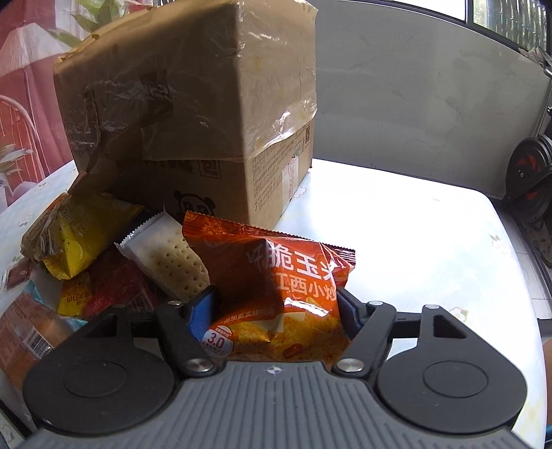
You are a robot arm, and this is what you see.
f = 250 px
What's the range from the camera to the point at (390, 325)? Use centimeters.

Around 7.6 cm

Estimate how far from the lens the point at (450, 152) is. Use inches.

Around 48.6 in

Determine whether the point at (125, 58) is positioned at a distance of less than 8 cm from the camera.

Nope

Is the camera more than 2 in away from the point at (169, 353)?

Yep

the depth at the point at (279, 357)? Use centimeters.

Around 9.9 cm

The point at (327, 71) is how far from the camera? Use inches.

Around 46.3 in

